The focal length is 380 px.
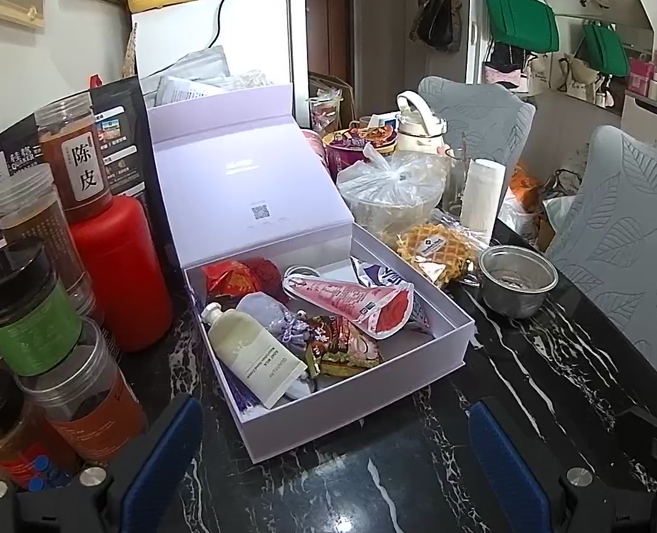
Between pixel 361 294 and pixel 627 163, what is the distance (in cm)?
63.2

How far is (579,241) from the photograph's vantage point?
647mm

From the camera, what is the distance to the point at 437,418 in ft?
0.989

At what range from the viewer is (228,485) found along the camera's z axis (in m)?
0.252

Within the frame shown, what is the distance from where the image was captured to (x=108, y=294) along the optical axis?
1.051 ft

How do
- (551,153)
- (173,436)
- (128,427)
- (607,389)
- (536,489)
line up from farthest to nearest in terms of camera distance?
(551,153) → (607,389) → (128,427) → (173,436) → (536,489)

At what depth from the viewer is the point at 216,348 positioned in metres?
0.321

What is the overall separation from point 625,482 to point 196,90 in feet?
2.586

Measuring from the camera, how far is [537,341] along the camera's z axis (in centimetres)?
37.2

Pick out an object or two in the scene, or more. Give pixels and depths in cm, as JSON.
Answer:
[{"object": "lavender pouch", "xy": [272, 315], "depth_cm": 33.7}, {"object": "pink snack packet", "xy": [352, 302], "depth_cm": 36.8}, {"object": "lilac gift box", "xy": [358, 406], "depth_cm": 29.5}, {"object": "cream tube", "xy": [250, 355], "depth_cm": 31.6}, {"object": "red packet", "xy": [229, 278], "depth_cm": 36.3}]

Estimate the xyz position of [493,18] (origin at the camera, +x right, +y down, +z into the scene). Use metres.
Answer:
(0.827, -1.286, 1.488)

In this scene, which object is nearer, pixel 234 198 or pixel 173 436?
pixel 173 436

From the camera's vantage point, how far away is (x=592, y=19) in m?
1.600

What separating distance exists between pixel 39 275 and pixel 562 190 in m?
2.204

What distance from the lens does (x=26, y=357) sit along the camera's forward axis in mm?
189

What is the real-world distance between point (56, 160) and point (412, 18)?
3036 mm

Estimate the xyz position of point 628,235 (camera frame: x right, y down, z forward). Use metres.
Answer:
(0.564, -0.072, 0.547)
